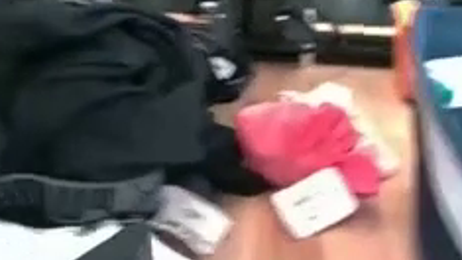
Input: With the gripper camera view in mind, would the paper tag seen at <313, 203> be wider than 0.089 meters? Answer yes or no.
Output: no
Input: Vertically in the image, from the paper tag to the black cloth seen at <50, 89>: up or down?
Output: up
Input: Which side of the image should the black cloth seen at <50, 89> move toward to become horizontally centred?
Output: right
Input: State whether the paper tag lies to the right or left of the black cloth seen at <50, 89> as seen in the image.
Output: right
